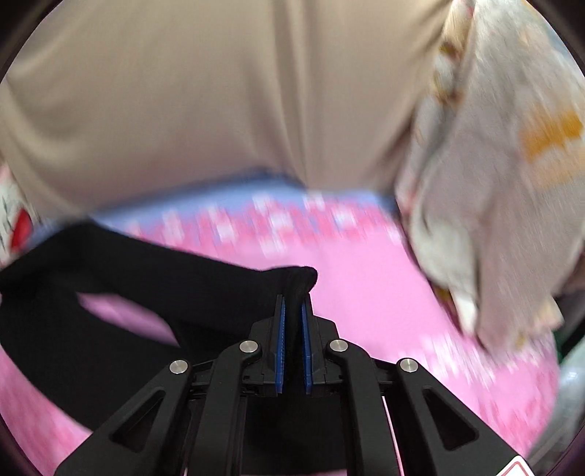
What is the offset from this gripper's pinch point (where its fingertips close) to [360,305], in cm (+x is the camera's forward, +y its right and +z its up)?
(11.9, 7.2, -3.4)

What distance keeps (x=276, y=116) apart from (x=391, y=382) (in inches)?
14.42

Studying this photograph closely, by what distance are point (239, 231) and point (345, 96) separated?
0.910 feet

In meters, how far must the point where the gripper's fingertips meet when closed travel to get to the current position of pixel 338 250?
0.20

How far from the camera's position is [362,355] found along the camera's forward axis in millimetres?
70

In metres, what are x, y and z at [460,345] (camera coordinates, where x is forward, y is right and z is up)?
(0.214, 0.210, -0.129)

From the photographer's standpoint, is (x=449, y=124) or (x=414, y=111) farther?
(x=414, y=111)

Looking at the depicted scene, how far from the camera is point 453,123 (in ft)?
0.70

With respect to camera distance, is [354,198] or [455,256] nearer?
[455,256]

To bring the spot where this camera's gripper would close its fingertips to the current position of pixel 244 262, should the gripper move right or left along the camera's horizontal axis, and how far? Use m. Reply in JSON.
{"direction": "left", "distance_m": 0.074}

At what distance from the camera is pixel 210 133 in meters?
0.36

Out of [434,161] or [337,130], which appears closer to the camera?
[434,161]

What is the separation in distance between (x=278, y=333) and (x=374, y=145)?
1.171 ft

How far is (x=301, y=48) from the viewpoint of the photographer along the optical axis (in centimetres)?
24.0

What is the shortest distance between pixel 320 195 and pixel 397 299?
0.854ft

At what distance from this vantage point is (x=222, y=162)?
1.380 ft

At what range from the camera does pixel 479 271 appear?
0.23 metres

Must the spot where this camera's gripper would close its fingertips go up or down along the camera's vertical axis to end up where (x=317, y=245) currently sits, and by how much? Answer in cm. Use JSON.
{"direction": "up", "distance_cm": 3.4}

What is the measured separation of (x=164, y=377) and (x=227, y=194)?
0.45 meters

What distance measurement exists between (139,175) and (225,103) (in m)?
0.25

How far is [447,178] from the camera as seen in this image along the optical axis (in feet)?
0.80

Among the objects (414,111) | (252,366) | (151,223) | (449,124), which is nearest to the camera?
(252,366)

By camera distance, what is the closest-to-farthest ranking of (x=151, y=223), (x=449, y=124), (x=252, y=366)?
1. (x=252, y=366)
2. (x=449, y=124)
3. (x=151, y=223)

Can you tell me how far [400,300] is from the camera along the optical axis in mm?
249

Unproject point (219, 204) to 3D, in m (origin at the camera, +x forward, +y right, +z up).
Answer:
(0.435, -0.157, 0.081)

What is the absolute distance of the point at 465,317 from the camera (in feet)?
0.77

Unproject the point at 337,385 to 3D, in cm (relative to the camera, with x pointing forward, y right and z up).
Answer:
(6.3, 1.3, -4.6)
